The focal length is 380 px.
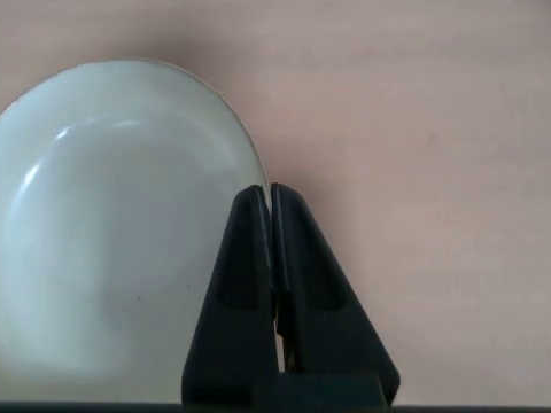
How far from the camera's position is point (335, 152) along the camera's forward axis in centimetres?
19.1

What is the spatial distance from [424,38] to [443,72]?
2.3cm

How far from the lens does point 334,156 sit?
19.1cm

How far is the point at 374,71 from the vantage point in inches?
7.85

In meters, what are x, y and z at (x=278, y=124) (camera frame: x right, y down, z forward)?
(0.001, -0.043, 0.199)

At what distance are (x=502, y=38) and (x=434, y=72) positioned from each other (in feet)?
0.12

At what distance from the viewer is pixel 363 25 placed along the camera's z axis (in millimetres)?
207

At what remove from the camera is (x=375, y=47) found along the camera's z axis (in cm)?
20.3

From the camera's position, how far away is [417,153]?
0.607 feet

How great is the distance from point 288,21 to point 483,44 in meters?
0.10

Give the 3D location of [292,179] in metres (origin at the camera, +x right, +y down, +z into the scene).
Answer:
(0.008, -0.014, 0.192)

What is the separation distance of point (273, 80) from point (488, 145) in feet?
0.36

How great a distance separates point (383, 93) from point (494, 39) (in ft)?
0.19

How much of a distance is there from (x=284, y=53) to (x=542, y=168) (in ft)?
0.44

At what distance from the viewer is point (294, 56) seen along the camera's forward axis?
0.678ft

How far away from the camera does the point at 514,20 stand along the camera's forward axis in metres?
0.20

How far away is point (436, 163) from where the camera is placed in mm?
183

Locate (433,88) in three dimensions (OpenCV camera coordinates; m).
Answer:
(0.077, -0.058, 0.192)
